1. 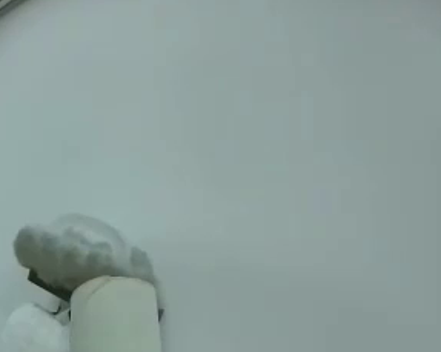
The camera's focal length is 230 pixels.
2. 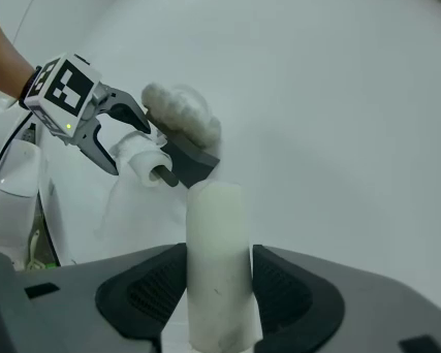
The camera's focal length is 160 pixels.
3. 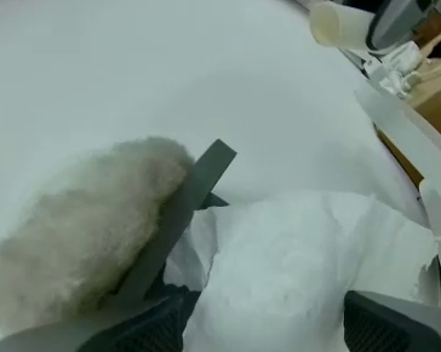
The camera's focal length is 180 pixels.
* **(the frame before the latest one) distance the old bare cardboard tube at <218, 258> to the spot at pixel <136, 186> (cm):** 38
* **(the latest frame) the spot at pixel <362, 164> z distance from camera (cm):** 43
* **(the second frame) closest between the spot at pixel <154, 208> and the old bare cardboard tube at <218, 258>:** old bare cardboard tube at <218, 258>
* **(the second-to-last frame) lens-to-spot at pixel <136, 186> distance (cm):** 40
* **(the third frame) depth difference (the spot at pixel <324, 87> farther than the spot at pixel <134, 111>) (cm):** 30
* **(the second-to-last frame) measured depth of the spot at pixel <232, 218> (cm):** 11
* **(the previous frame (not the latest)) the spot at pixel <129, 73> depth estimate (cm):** 48
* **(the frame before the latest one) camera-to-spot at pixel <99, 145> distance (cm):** 21
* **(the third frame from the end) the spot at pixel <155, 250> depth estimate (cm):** 29
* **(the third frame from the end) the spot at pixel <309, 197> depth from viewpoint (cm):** 31
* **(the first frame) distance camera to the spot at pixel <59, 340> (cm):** 15
